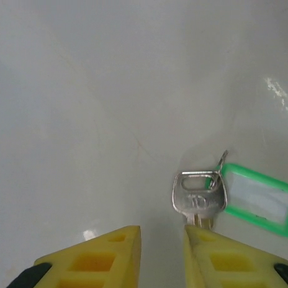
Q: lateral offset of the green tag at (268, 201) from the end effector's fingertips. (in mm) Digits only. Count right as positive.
47

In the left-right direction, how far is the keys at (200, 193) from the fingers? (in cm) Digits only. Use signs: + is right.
1.7

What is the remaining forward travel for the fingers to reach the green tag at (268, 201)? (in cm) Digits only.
1.7

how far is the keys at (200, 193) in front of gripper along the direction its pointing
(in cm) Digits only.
2.3

